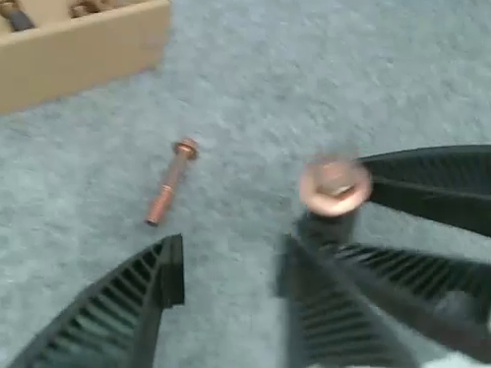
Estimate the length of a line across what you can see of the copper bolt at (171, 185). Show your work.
Physical span: about 7.2 cm
Endpoints: (157, 224), (190, 138)
Apparent span = sqrt((190 - 157)^2 + (224 - 138)^2) = 92 px
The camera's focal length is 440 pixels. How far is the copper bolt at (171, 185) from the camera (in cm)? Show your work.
Depth = focal length * physical span / apparent span = 440 * 7.2 / 92 = 34.4 cm
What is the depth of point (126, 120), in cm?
35.6
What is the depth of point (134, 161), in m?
0.336
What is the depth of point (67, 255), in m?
0.285
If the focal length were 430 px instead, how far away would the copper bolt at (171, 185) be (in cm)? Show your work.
Depth = focal length * physical span / apparent span = 430 * 7.2 / 92 = 33.7 cm
